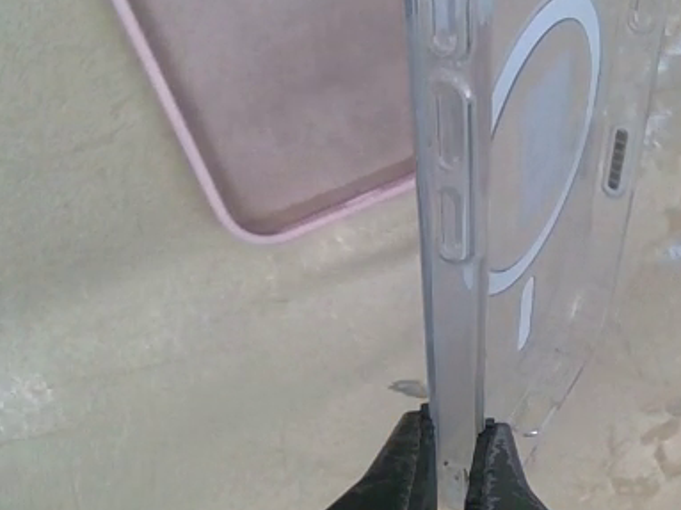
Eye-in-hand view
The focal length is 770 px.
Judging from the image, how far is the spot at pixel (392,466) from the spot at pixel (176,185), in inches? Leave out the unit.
4.8
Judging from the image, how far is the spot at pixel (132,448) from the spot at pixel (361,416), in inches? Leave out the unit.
2.6
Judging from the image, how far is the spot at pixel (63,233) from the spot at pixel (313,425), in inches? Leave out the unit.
3.5
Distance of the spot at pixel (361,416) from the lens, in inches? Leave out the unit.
9.7
